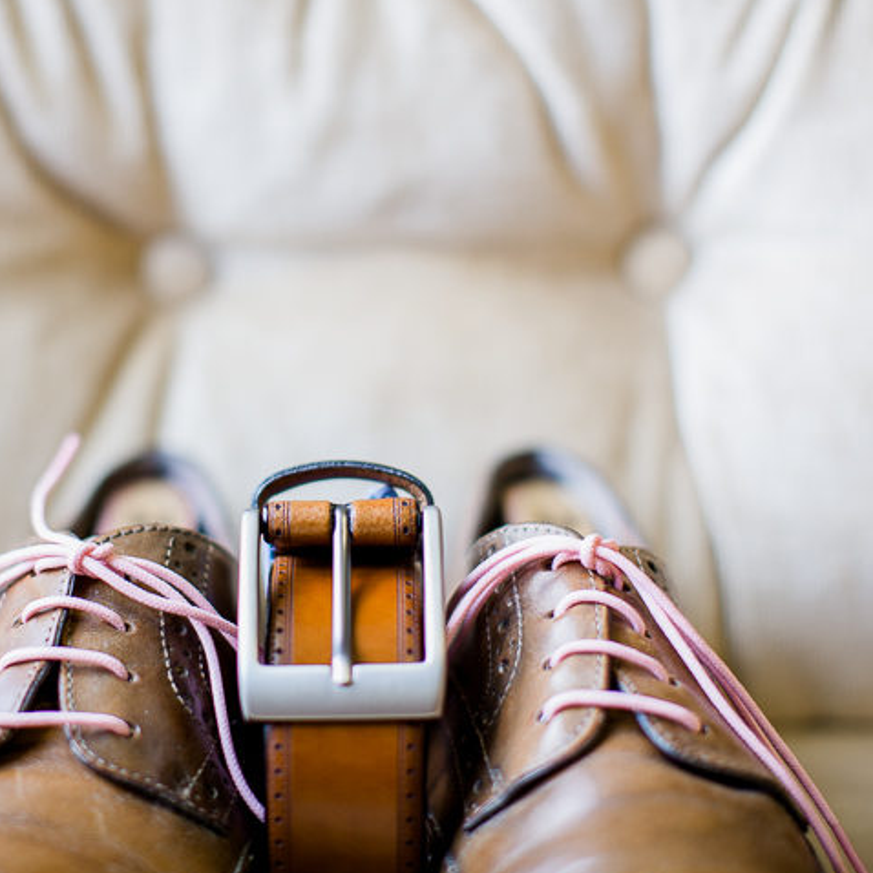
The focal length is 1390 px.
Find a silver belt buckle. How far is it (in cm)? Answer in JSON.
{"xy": [342, 671], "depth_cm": 30.4}
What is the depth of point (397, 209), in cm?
42.4
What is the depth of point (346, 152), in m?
0.416
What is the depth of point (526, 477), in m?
0.414
